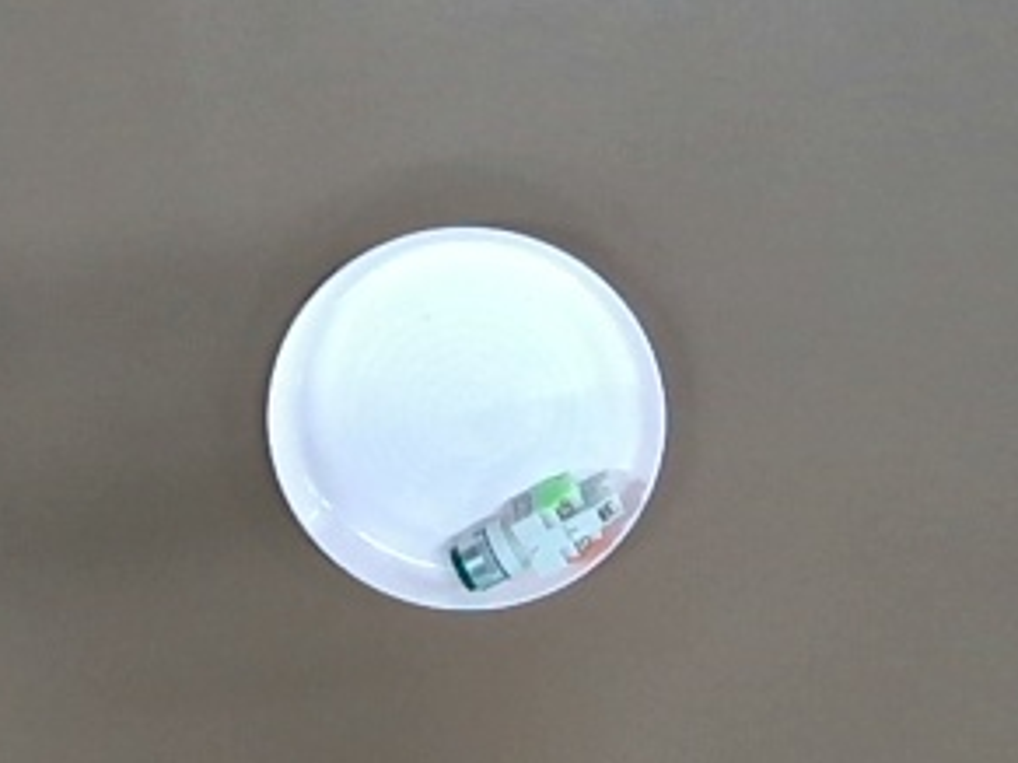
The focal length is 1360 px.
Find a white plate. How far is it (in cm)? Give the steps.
Pixel: (463, 365)
Edges: (267, 418), (662, 418)
Apparent span = 662 - 267 = 395 px
Actual span ~ 18.5 cm
Depth = focal length * actual span / apparent span = 1360 * 18.5 / 395 = 63.7 cm
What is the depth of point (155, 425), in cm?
65.3
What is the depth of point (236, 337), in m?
0.642
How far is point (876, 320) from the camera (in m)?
0.630
